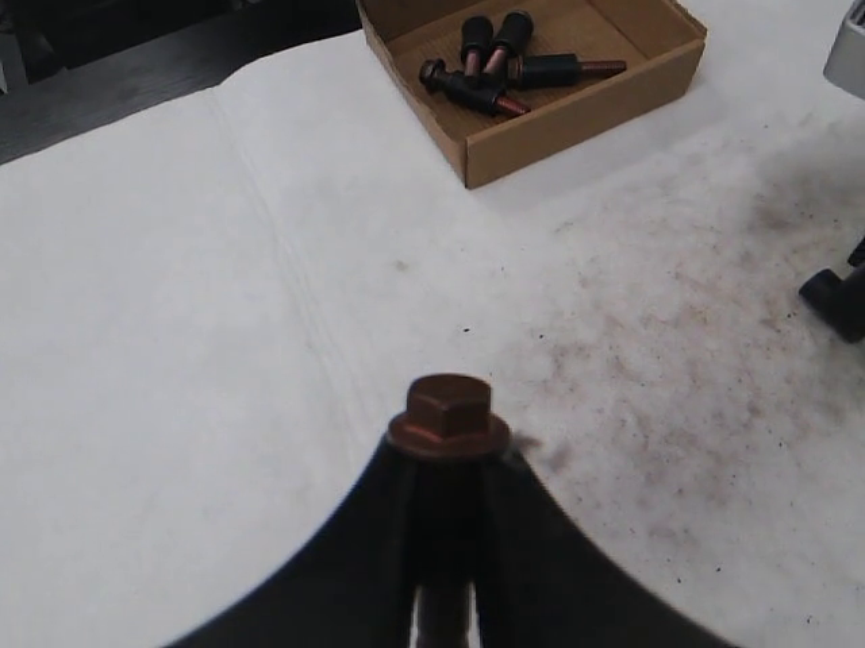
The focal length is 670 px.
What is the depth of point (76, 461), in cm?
32.1
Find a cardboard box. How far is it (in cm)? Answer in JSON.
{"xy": [581, 114], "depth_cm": 37.6}
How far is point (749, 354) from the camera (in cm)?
32.2
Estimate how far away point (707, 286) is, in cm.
34.2
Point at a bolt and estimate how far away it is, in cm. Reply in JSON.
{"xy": [446, 409], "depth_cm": 10.4}
